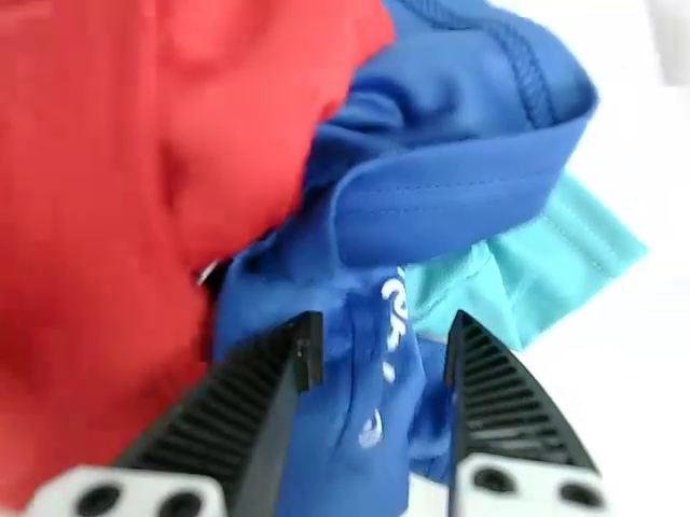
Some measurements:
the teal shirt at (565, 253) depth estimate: 17.3cm
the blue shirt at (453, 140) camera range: 11.5cm
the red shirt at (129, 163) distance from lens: 11.0cm
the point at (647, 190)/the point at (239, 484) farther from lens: the point at (647, 190)
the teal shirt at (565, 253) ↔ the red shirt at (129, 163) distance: 14.2cm
